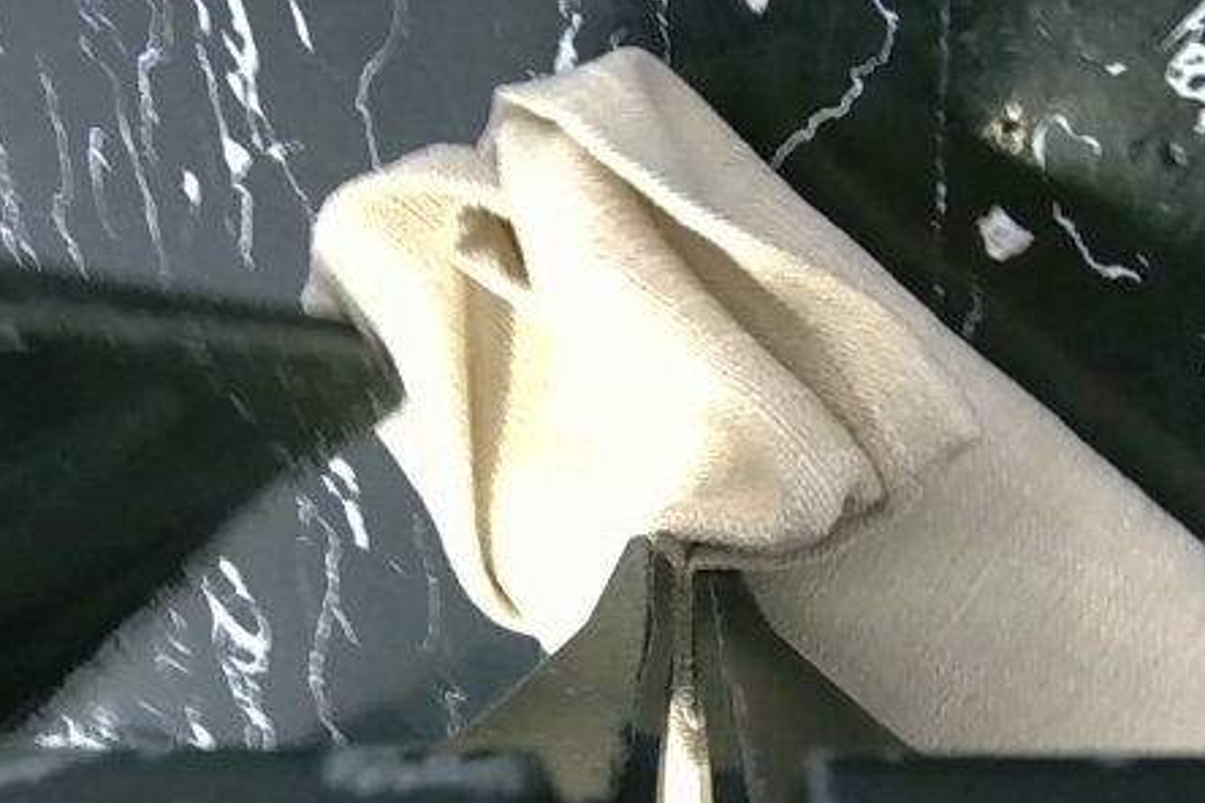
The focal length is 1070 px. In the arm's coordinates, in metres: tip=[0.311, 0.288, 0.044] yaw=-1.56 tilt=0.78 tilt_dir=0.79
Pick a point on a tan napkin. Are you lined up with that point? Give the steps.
Tan napkin: pixel (636, 340)
Going straight down, the gripper lands at: (801, 496)
Gap right in the image ≈ 0.004 m
Gap up in the image ≈ 0.038 m
Image right, in the arm's axes = (cos(yaw), sin(yaw)) = (cos(-1.56), sin(-1.56)) = (0.011, -1.000)
Image up, in the arm's axes = (-sin(yaw), cos(yaw)) = (1.000, 0.011)
Move = gap right × image right + gap up × image up = 0.004 × (0.011, -1.000) + 0.038 × (1.000, 0.011) = (0.038, -0.004) m
Goal = tip + move = (0.311, 0.288) + (0.038, -0.004) = (0.349, 0.284) m
Distance to move = √(0.038² + (-0.004)²) = 0.038 m
Lined up (within 0.02 m)? 0.038 ≥ 0.02, so no
